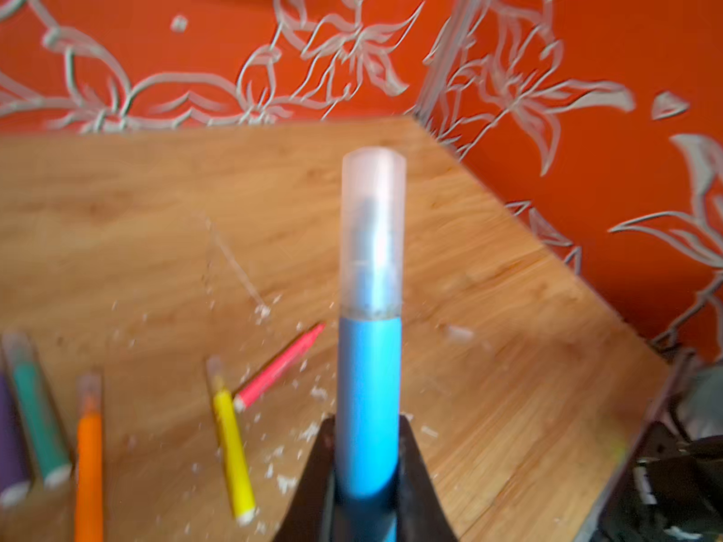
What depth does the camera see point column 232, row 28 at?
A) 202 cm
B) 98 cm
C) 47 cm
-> C)
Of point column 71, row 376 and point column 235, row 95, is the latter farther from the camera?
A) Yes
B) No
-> A)
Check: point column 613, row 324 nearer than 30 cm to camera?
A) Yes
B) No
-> B)
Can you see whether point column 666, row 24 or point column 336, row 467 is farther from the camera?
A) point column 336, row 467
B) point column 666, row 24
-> B)
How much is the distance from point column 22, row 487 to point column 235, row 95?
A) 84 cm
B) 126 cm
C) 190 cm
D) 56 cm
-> D)
